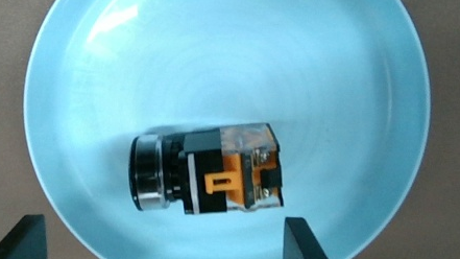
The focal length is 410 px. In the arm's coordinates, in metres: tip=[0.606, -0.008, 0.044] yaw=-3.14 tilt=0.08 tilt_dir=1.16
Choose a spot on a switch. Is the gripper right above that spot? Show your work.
Switch: pixel (208, 171)
Spot straight below the gripper: (168, 215)
Gap right in the image ≈ 0.018 m
Gap up in the image ≈ 0.022 m
Image right, in the arm's axes = (cos(yaw), sin(yaw)) = (cos(-3.14), sin(-3.14)) = (-1.000, -0.002)
Image up, in the arm's axes = (-sin(yaw), cos(yaw)) = (0.002, -1.000)
Move = gap right × image right + gap up × image up = 0.018 × (-1.000, -0.002) + 0.022 × (0.002, -1.000) = (-0.018, -0.022) m
Target = tip + move = (0.606, -0.008) + (-0.018, -0.022) = (0.588, -0.030) m
Length of the move = √((-0.018)² + (-0.022)²) = 0.028 m
Lined up (within 0.02 m)? 0.028 ≥ 0.02, so no
